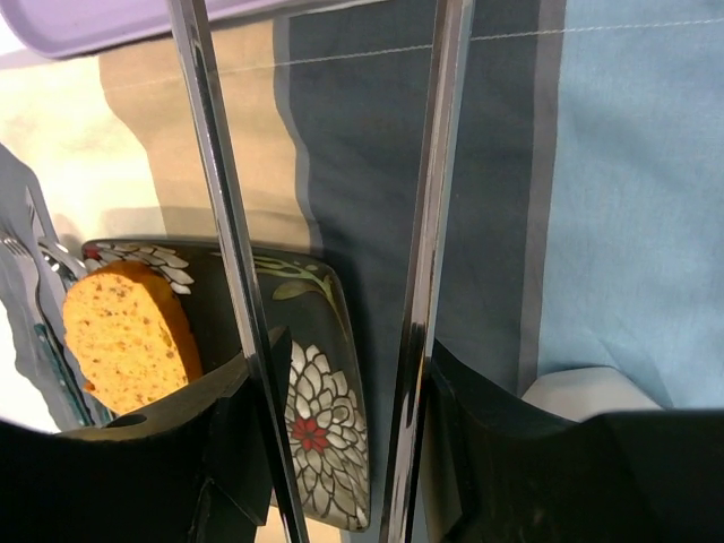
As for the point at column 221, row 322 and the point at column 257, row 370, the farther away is the point at column 221, row 322.
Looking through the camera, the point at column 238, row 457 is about 0.075 metres away.
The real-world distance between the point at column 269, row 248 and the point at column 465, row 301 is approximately 0.109 metres.
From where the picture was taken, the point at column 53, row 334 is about 0.378 metres away.
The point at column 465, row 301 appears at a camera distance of 0.212 metres.
